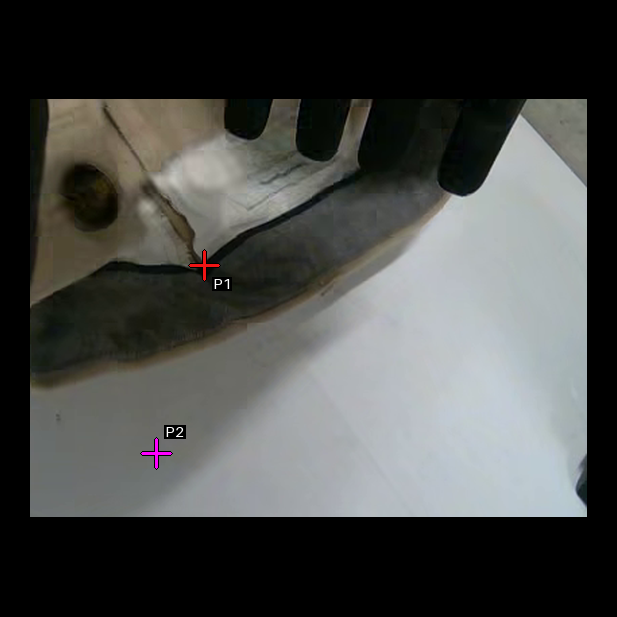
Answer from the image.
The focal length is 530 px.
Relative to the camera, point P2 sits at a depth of 16.7 centimetres.
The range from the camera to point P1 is 21.9 centimetres.
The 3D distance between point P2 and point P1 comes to 8.3 centimetres.
